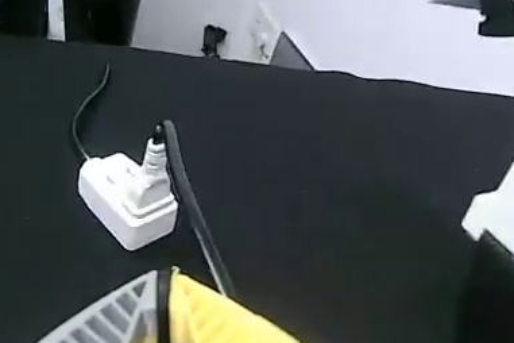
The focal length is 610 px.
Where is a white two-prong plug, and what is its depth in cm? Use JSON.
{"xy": [130, 197], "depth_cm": 27.4}
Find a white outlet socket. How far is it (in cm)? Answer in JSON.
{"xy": [265, 31], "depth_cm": 144.6}
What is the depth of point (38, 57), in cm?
39.3
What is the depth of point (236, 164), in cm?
36.0
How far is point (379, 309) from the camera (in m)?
0.303
